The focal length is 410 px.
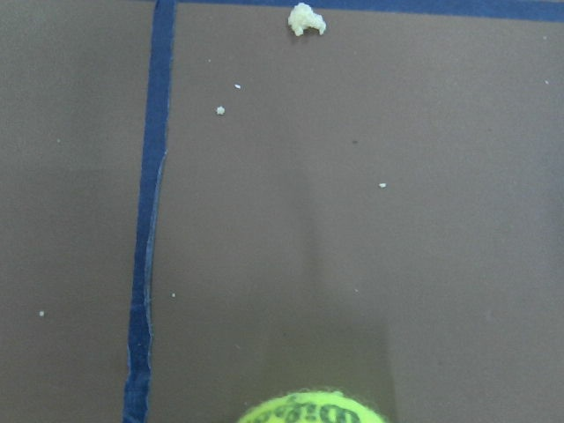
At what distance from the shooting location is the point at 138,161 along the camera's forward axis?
0.173 m

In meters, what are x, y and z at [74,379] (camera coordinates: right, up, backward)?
(-0.083, -0.066, -0.163)

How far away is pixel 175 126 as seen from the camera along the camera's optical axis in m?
0.175

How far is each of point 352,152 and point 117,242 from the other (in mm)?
106

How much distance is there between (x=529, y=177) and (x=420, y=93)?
0.193 feet

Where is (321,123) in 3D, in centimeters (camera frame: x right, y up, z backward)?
(1.7, 3.9, -17.7)

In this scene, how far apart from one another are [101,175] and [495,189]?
168mm

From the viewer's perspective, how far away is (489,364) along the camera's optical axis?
0.547 feet

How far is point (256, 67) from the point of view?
179 millimetres

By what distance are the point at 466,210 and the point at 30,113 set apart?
0.626 ft

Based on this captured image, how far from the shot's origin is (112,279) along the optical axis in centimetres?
16.8

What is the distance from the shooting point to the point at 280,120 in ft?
0.579

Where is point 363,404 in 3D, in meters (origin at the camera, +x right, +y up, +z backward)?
(0.033, -0.077, -0.164)

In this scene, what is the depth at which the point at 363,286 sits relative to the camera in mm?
169

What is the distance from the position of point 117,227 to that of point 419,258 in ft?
0.414

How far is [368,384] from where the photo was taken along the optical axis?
0.540 ft

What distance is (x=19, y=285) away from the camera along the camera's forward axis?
0.167m

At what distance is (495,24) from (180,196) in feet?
0.525
